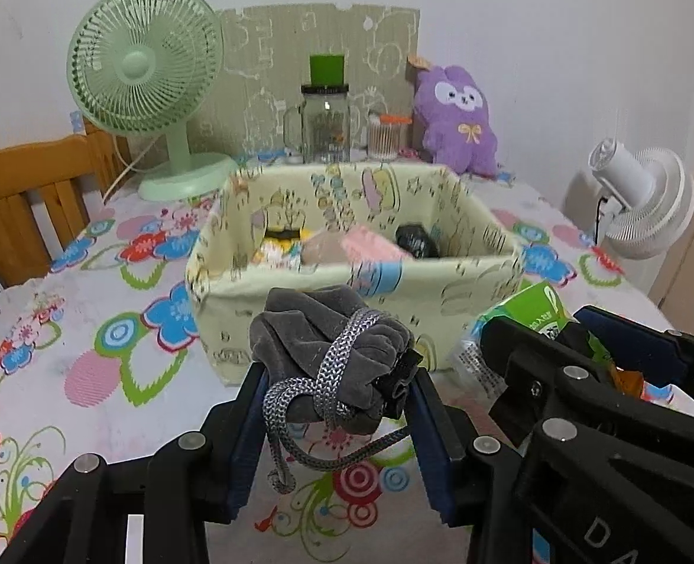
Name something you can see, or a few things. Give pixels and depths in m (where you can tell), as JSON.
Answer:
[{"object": "purple plush", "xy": [460, 117], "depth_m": 0.535}, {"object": "glass jar", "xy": [327, 123]}, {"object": "pale yellow fabric basket", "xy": [441, 304], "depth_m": 0.203}, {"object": "cotton-swab jar", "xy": [387, 135], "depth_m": 0.579}, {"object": "grey drawstring pouch", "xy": [327, 345], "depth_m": 0.111}, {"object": "green fan", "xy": [149, 67], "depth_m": 0.331}]

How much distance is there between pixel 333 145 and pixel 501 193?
0.27 meters

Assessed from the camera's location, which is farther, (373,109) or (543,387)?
(373,109)

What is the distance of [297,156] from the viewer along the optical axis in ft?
2.03

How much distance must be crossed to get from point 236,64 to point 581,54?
742 mm

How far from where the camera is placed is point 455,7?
1.693 feet

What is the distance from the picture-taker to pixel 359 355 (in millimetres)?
107

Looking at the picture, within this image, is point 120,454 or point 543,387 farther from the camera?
point 120,454

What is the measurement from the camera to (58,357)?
0.793 ft

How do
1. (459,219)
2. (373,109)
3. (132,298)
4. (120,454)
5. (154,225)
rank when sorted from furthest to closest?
(373,109)
(154,225)
(132,298)
(459,219)
(120,454)

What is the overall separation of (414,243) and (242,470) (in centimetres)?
23.7

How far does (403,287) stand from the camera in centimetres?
19.0

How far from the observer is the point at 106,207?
1.575 feet

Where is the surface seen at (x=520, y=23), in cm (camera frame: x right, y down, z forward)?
(35.6, -51.8, 53.6)

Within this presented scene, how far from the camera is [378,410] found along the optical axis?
4.27 inches

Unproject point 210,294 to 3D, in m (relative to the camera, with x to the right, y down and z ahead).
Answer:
(-0.067, 0.006, 0.171)

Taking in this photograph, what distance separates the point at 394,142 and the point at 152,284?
1.492 feet

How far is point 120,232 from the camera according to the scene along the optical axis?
1.348ft
